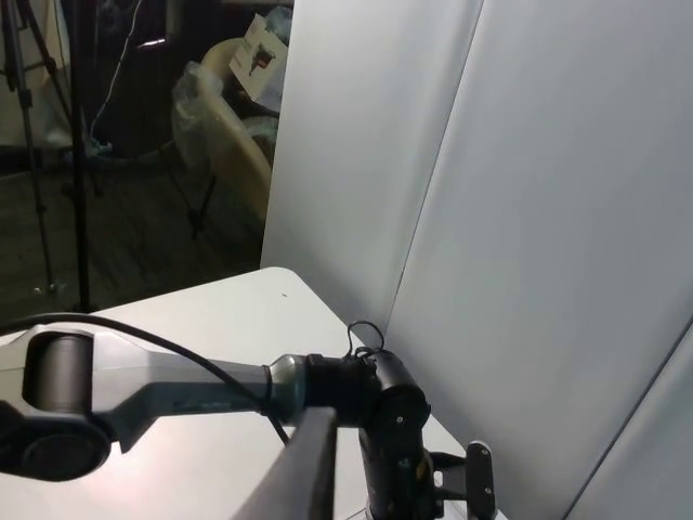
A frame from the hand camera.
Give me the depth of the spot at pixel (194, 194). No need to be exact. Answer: Approx. 2.84 m
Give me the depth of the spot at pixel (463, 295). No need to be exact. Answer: Approx. 0.93 m
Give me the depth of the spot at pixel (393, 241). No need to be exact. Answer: Approx. 1.03 m
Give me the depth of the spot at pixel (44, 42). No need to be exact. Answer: Approx. 2.03 m
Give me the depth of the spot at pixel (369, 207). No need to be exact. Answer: Approx. 1.06 m
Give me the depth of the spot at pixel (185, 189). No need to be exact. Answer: Approx. 2.91 m
